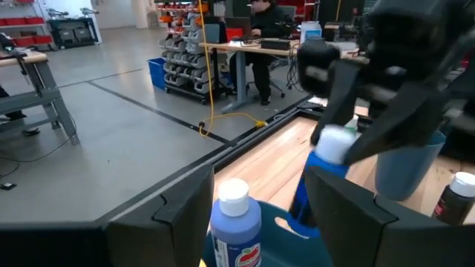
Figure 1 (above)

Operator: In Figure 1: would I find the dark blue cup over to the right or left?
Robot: right
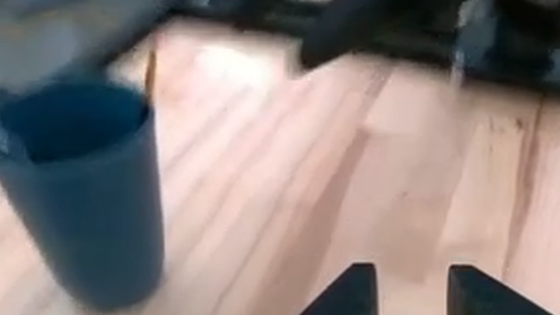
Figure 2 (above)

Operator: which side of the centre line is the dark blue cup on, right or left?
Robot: left
